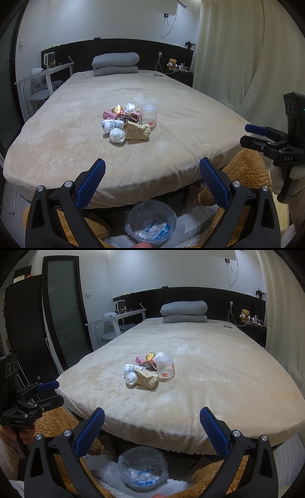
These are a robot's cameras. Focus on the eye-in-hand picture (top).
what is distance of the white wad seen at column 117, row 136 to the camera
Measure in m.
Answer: 0.372m
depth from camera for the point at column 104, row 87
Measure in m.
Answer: 0.836m
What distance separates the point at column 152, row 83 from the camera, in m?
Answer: 1.167m
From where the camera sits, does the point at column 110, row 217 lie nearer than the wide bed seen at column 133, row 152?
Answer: no
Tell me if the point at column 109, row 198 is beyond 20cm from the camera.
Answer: yes
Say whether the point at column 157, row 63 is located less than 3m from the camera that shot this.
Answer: yes
